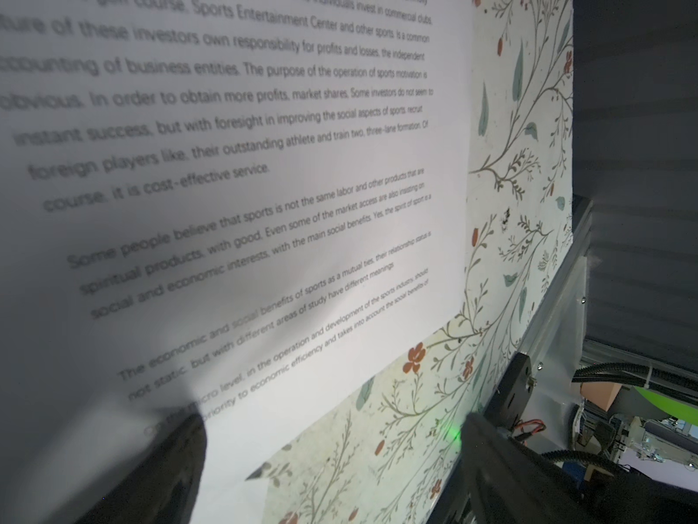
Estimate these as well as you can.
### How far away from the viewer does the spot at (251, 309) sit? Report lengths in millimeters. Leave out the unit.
98

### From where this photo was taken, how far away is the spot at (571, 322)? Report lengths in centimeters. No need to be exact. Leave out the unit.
42

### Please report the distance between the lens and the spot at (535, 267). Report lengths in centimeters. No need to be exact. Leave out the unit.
28

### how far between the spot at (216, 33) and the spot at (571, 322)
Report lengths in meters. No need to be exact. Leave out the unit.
0.50

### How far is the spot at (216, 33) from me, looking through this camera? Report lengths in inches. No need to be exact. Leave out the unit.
3

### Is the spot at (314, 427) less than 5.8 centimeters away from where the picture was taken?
no

